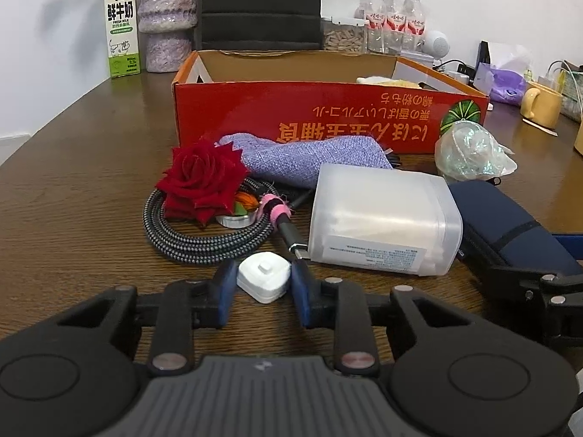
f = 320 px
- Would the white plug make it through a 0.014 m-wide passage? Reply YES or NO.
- NO
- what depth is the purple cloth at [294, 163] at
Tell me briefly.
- About 0.217 m from the camera.
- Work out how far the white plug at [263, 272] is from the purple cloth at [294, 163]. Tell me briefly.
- Close to 0.086 m.
